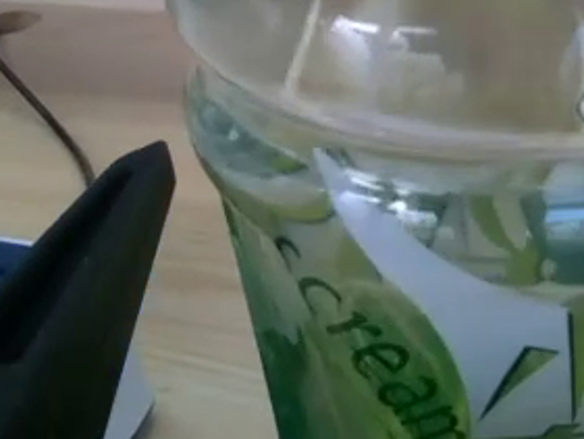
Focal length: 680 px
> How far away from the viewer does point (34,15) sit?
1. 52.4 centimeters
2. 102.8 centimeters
1
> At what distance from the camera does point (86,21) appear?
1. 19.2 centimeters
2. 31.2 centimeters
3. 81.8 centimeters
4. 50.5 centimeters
4
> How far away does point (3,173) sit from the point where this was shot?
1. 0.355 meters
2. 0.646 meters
1
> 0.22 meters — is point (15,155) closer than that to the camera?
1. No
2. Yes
1
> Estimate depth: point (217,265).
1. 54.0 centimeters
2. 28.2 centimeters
2
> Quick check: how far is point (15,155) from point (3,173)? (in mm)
16 millimeters.
